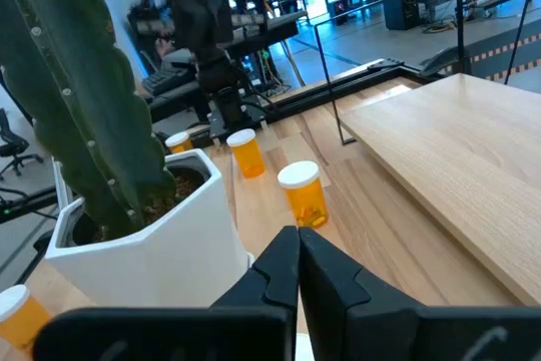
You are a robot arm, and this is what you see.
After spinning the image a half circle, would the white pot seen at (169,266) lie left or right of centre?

right

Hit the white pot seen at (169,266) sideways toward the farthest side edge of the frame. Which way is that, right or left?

right

